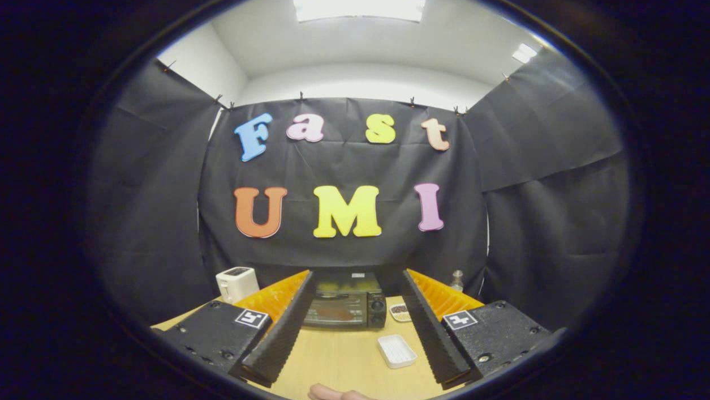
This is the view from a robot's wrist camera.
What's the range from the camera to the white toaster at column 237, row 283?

21.6in

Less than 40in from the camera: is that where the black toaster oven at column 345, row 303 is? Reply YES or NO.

YES

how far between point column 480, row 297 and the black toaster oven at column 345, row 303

37.9in

